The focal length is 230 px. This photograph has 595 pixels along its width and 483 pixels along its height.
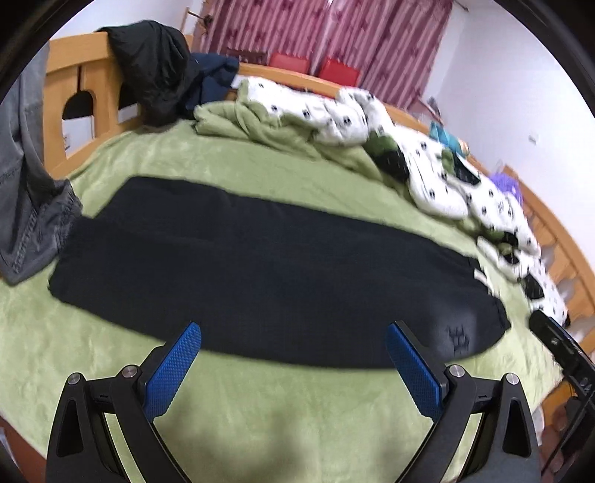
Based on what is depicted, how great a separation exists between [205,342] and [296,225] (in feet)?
0.879

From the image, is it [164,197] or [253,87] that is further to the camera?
[253,87]

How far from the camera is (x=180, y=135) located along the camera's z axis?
637 millimetres

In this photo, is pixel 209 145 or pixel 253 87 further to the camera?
pixel 253 87

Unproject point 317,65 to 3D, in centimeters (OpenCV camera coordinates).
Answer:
(19.4, -165.6, 167.3)

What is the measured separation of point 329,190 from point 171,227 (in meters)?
0.392

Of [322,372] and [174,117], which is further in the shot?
[174,117]

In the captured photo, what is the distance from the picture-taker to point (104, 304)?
20.7cm

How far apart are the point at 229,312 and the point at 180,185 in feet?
0.948

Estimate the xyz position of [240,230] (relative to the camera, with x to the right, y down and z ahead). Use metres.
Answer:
(-0.097, -0.020, 0.382)

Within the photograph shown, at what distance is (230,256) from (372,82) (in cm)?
242.8

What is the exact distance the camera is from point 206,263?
0.931ft

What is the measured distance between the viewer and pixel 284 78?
796 millimetres

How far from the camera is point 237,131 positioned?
674mm

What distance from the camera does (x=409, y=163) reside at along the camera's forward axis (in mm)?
694

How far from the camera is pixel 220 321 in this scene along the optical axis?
0.248 metres

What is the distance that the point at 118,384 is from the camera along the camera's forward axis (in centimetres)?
5.0

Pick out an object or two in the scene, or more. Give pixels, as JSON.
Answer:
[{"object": "wooden footboard", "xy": [73, 81]}]
